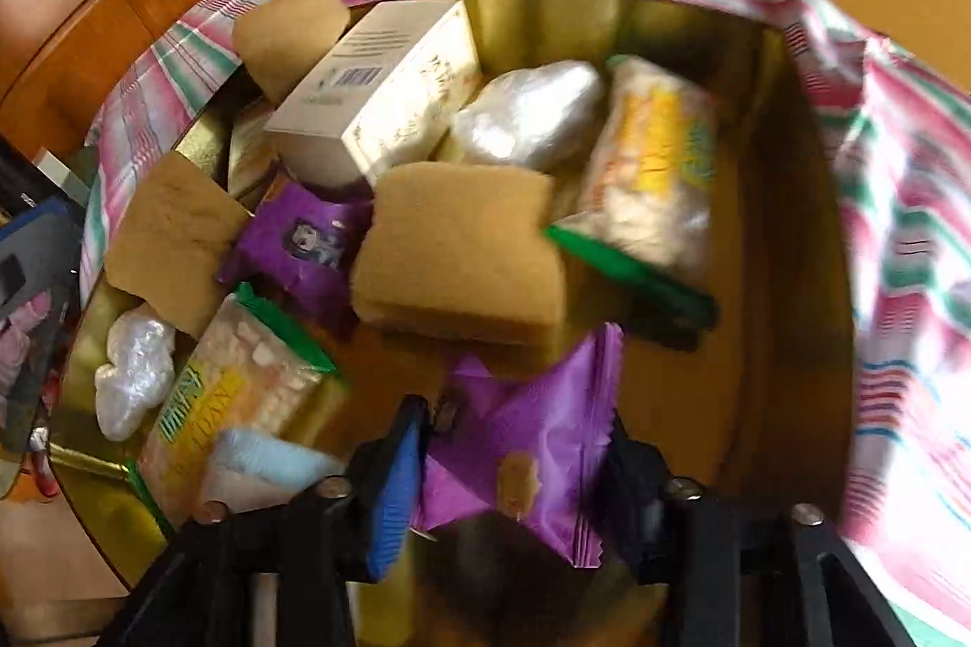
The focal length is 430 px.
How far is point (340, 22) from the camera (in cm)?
15.6
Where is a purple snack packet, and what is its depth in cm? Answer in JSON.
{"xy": [527, 447], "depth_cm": 9.6}
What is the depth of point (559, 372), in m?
0.106
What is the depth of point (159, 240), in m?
0.120
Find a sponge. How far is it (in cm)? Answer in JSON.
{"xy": [461, 258], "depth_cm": 12.6}
